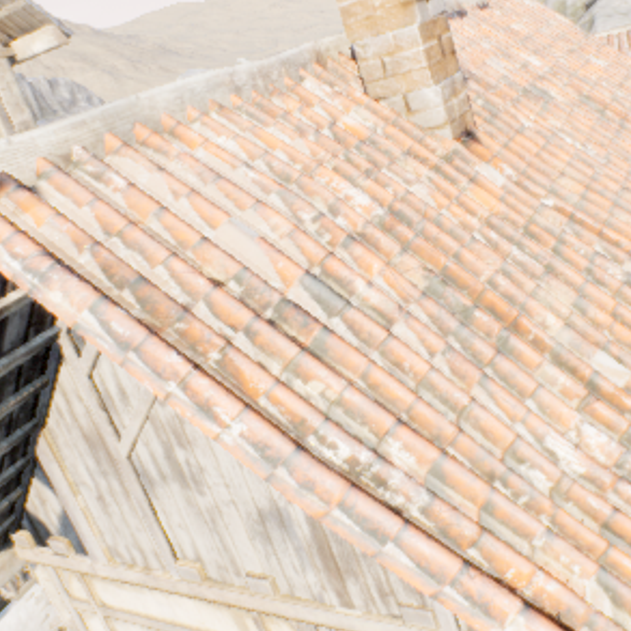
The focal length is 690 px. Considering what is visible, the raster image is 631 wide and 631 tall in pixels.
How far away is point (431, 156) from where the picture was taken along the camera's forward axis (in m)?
4.16

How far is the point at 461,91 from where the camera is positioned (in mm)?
4617

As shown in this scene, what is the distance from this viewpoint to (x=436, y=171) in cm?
414

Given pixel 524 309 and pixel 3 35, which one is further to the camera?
pixel 3 35

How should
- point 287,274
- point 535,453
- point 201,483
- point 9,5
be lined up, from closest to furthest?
point 535,453 → point 287,274 → point 201,483 → point 9,5

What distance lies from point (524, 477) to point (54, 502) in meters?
3.70

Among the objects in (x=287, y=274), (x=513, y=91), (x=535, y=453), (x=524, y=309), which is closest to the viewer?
(x=535, y=453)

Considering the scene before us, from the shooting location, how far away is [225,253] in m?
2.88

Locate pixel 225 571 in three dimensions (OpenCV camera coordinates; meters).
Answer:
(-0.54, 1.55, 4.49)

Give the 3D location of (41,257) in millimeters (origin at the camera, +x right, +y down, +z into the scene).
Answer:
(-963, -221, 2507)

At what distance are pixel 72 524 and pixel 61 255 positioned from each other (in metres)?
3.20

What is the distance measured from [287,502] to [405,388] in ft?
4.58

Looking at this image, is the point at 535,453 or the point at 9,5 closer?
the point at 535,453

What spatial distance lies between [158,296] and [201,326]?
198mm

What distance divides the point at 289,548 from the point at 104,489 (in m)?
1.45

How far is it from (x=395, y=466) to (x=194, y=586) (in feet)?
8.85

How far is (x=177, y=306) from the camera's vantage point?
259 centimetres

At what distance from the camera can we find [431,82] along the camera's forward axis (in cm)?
427

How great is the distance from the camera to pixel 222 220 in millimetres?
3017

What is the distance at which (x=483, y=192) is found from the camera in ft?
13.4

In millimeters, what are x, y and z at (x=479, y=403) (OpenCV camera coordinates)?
(669, 343, 2795)

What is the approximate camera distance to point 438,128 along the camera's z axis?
14.5ft
